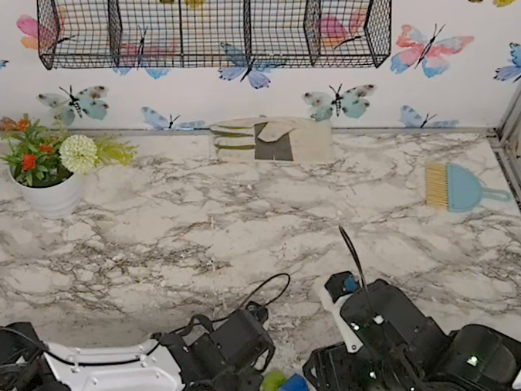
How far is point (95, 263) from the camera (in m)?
1.030
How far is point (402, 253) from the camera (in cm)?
105.1
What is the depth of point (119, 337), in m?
0.946
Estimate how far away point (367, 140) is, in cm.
123.4
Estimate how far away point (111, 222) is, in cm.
109.3
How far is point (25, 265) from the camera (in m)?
1.031
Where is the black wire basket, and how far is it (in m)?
(140, 2), 0.992 m
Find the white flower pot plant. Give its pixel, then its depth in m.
(46, 164), 0.987 m
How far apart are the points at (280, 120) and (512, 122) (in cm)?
48.8
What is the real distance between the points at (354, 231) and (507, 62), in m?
0.456
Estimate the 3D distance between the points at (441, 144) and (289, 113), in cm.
32.3
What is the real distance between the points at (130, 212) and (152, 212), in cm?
4.1
